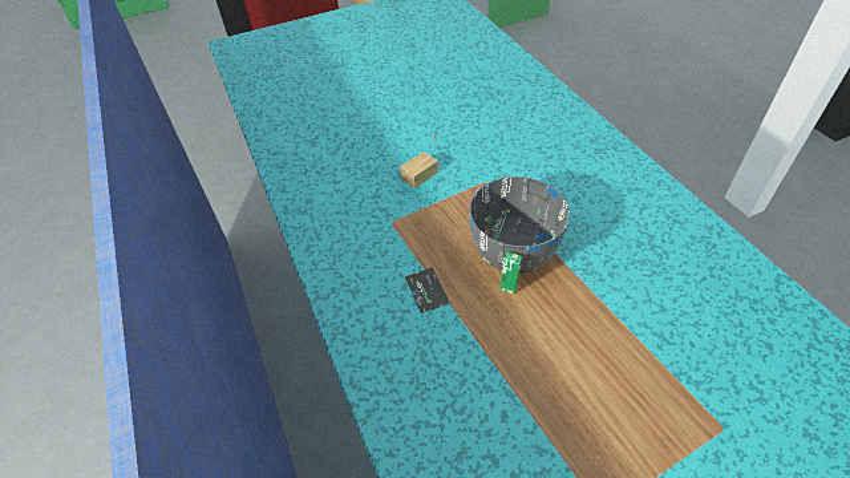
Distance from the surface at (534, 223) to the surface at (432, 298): 25.9 cm
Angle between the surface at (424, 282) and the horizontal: 0 degrees
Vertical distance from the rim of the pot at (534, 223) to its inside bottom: 8.8 cm
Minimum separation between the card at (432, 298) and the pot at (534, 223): 8.7 cm
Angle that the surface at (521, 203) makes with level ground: 77 degrees
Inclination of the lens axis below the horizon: 48 degrees
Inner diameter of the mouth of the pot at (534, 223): 16.7 cm
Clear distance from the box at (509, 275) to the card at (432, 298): 9.2 cm
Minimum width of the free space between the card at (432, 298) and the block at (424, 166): 21.3 cm
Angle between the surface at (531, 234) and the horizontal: 0 degrees
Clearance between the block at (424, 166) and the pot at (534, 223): 16.2 cm
